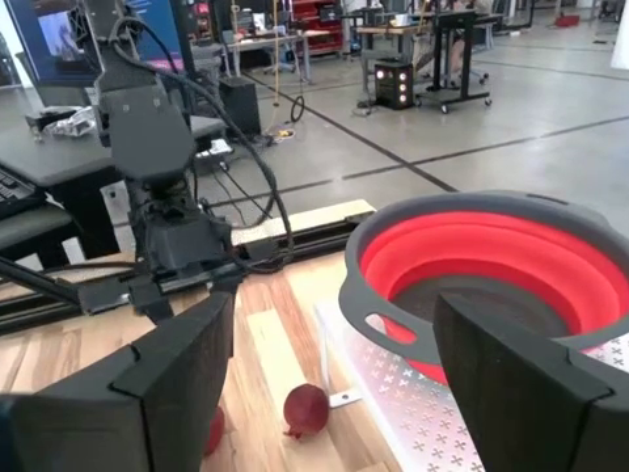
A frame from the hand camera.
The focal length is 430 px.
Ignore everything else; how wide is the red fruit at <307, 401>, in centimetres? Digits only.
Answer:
4.6
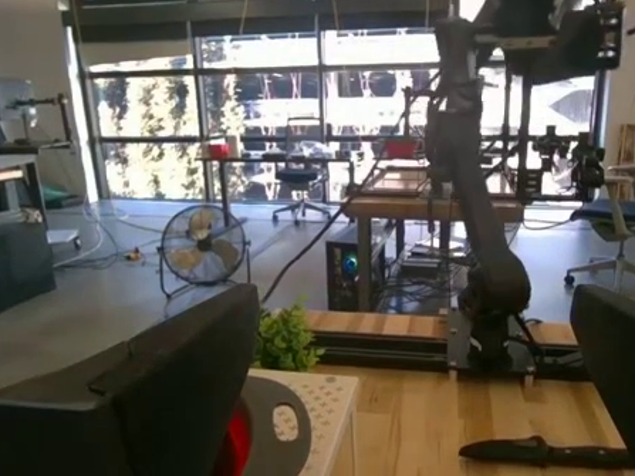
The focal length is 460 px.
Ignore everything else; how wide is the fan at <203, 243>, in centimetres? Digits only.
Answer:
57.4
